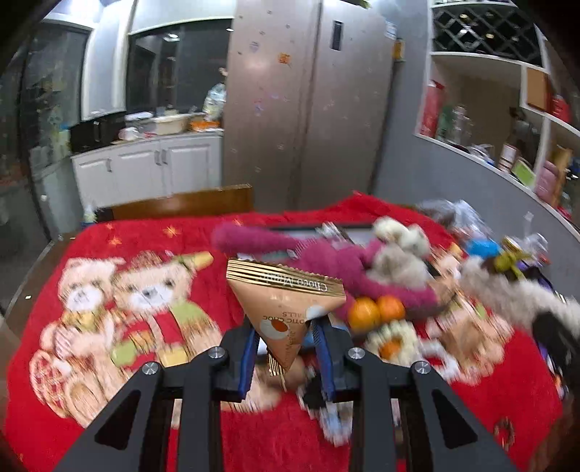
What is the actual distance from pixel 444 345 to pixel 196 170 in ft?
5.41

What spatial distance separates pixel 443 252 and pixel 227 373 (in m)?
0.50

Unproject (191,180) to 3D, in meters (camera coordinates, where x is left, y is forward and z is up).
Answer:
(0.691, 1.481, 0.516)

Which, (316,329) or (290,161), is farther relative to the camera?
(290,161)

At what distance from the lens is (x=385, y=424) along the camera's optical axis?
0.04 metres

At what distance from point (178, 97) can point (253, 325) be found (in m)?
2.10

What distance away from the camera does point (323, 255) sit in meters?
0.27

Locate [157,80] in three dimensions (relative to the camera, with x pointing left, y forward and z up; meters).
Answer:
(1.117, 1.278, 1.484)

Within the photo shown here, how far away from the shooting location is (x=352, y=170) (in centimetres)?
121.9

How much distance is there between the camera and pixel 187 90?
4.608 ft

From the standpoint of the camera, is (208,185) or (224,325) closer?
(224,325)

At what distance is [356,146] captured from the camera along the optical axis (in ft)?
3.71

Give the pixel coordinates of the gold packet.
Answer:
(286,312)

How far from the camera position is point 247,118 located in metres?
0.96

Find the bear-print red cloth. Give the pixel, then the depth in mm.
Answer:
(120, 320), 219 mm

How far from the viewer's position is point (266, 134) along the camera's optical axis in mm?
1031

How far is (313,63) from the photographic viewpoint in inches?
32.17

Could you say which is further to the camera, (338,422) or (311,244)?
(311,244)
